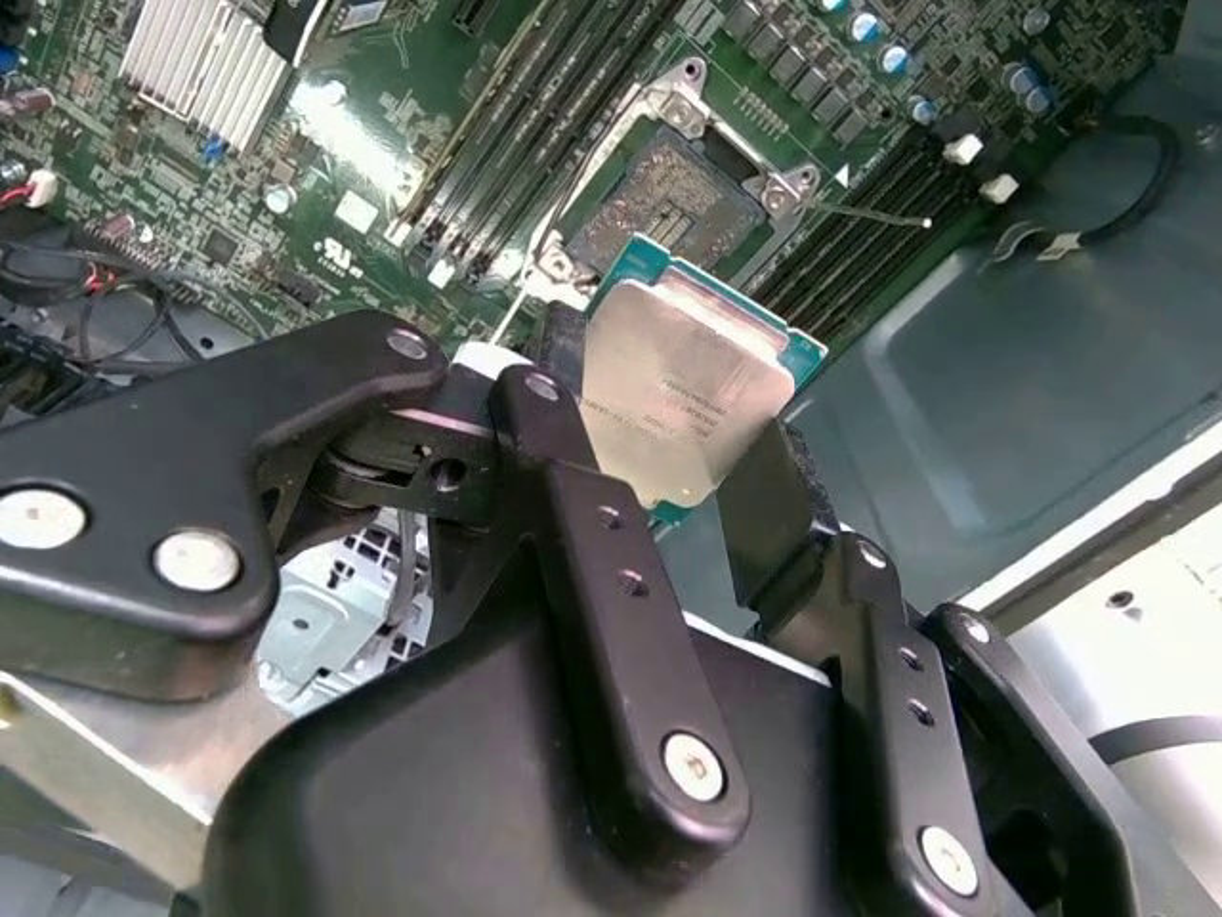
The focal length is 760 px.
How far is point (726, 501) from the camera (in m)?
0.156
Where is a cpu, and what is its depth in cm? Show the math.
Position in the image: (688, 390)
Edges: (586, 332), (754, 437)
Size in pixels = sqrt((754 - 586)**2 + (437 - 332)**2) = 198 px
True size ~ 4.0 cm
Distance = focal length * true size / size in pixels = 760 * 4.0 / 198 = 15.4 cm
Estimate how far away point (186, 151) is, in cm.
27.4
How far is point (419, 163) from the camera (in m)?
0.275
